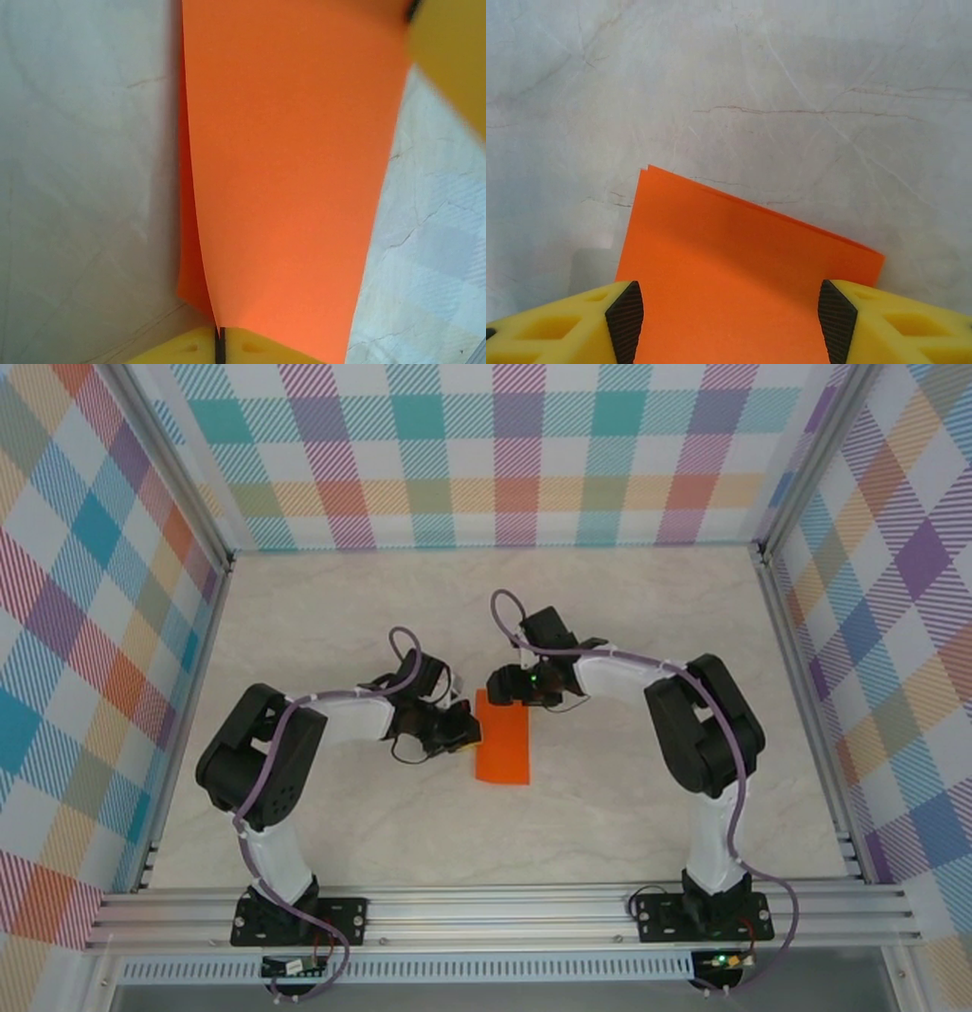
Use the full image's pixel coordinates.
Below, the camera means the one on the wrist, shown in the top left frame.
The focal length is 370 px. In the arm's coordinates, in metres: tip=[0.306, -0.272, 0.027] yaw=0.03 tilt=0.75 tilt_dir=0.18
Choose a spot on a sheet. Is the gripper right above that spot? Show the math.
Sheet: pixel (285, 169)
Where the gripper would land: (199, 332)
Gap right in the picture ≈ 0.030 m
Gap up in the picture ≈ 0.039 m
Picture right, in the arm's axes = (cos(yaw), sin(yaw)) = (cos(0.03), sin(0.03)) = (1.000, 0.030)
Picture up, in the arm's axes = (-sin(yaw), cos(yaw)) = (-0.030, 1.000)
Move = gap right × picture right + gap up × picture up = 0.030 × (1.000, 0.030) + 0.039 × (-0.030, 1.000) = (0.029, 0.040) m
Target = tip + move = (0.306, -0.272) + (0.029, 0.040) = (0.335, -0.232) m
Distance to move = √(0.029² + 0.040²) = 0.049 m
Lined up (within 0.02 m)? 0.049 ≥ 0.02, so no
